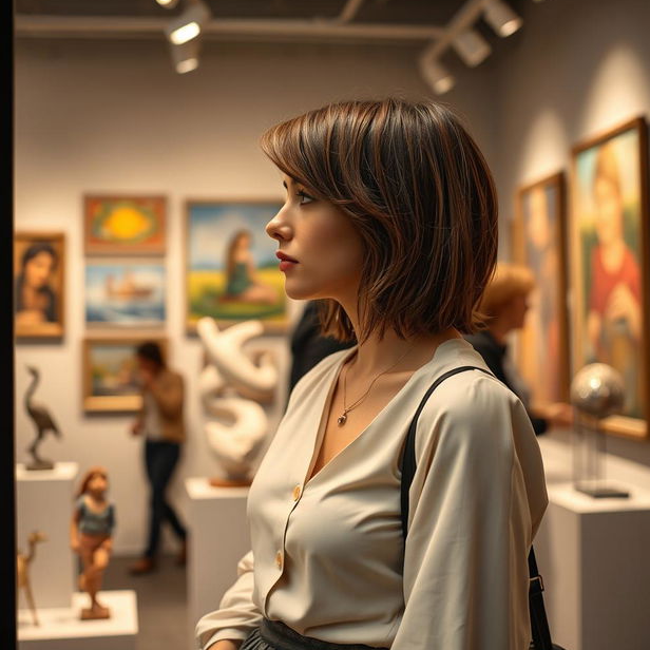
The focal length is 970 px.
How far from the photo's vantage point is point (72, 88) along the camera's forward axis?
7.65 m

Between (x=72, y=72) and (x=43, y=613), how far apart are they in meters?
4.72

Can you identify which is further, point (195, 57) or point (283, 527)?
point (195, 57)

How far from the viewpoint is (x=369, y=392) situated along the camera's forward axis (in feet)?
5.06

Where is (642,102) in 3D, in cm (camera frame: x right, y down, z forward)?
(167, -117, 511)

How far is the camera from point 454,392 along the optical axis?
1292mm

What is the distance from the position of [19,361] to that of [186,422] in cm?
138

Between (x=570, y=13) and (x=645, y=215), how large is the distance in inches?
73.4

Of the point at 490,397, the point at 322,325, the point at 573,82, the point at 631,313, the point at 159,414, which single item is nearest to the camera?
the point at 490,397

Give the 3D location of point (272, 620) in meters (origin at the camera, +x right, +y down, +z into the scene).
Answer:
(-0.08, 0.46, 1.52)

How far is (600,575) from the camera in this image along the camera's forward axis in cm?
426

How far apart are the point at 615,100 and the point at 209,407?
2.84 m

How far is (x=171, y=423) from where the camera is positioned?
24.3ft

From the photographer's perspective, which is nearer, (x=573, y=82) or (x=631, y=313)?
(x=631, y=313)

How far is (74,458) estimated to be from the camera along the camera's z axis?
25.0 ft

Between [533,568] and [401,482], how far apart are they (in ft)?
0.93

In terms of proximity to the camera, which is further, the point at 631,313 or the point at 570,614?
the point at 631,313

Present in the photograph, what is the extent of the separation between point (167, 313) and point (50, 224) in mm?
1155

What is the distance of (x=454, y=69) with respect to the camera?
809 centimetres

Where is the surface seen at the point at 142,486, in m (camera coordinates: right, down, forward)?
(-1.45, 1.29, 7.72)

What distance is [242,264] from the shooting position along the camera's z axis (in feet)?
25.6

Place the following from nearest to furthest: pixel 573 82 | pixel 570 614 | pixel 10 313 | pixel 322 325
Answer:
pixel 322 325 → pixel 10 313 → pixel 570 614 → pixel 573 82

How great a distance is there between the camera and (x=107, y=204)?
770cm
